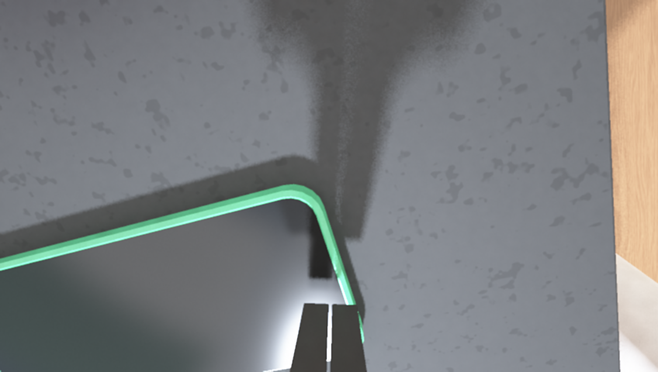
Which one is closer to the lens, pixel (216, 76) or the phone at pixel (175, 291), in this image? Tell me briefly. Looks like pixel (216, 76).
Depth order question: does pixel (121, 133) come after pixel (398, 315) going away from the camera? nope
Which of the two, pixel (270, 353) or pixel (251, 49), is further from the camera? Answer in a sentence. Pixel (270, 353) is deeper.
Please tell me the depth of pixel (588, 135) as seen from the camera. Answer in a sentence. It's 9.6cm away.
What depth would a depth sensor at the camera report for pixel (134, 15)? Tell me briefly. Close to 8.8cm.
